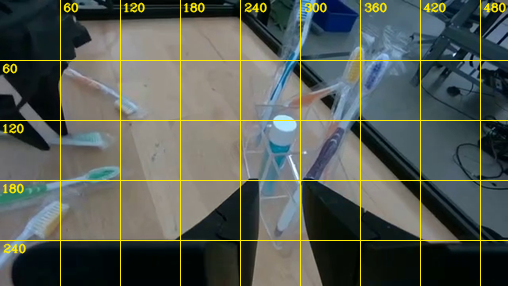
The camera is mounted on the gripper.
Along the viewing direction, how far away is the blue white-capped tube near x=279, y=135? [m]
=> Approximately 0.233 m.
